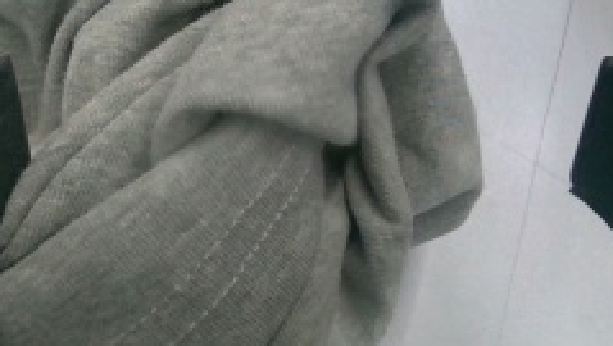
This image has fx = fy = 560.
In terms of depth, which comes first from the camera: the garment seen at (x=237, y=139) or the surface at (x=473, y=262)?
The garment seen at (x=237, y=139)
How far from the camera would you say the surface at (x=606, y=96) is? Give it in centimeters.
~9cm
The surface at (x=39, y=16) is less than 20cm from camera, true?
Yes
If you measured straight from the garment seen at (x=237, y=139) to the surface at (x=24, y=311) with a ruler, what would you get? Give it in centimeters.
~4cm
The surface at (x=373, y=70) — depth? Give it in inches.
~4in
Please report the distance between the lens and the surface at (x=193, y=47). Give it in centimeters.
~9cm
